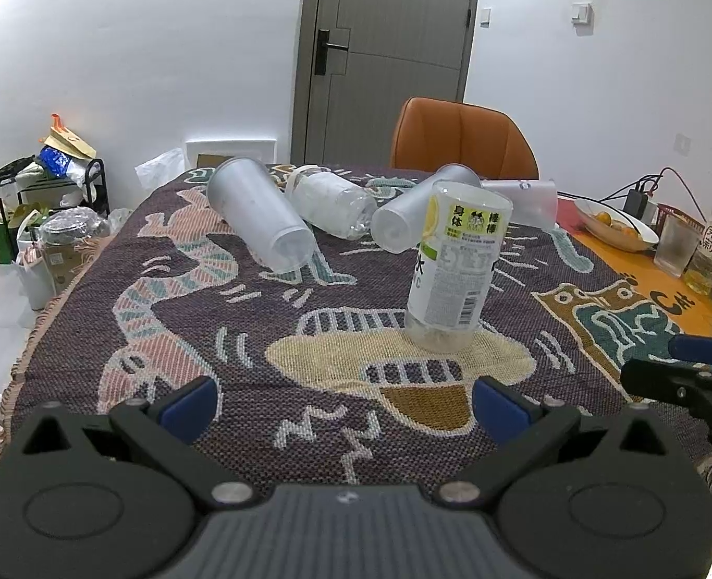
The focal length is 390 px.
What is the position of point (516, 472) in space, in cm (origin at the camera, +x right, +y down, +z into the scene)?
(3.1, 3.5, 6.5)

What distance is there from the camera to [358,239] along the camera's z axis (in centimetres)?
46.0

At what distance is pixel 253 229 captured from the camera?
36.9 centimetres

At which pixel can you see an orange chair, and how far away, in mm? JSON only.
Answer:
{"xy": [461, 137], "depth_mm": 1005}

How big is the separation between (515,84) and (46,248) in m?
1.936

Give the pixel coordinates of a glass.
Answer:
[677,246]

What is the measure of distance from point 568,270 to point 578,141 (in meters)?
0.923

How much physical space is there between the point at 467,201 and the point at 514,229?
13.95 inches

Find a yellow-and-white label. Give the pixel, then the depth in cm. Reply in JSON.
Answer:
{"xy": [455, 267], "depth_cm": 26.1}

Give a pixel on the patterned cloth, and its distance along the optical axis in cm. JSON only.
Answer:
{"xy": [247, 335], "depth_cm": 29.2}

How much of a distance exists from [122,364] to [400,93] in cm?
185.5

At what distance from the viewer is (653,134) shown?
77.3 centimetres

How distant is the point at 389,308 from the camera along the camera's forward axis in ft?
1.143

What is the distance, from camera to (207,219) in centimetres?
45.6

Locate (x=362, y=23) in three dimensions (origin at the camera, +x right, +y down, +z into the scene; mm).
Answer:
(38, -1243, 1509)

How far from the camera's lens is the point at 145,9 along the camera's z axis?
1222mm

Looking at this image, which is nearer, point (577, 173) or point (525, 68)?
point (577, 173)

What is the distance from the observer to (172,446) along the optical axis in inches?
2.75

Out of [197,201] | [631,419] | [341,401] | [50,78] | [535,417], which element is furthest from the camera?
[50,78]

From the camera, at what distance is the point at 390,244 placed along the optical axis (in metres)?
0.434

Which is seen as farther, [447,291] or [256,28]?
[256,28]
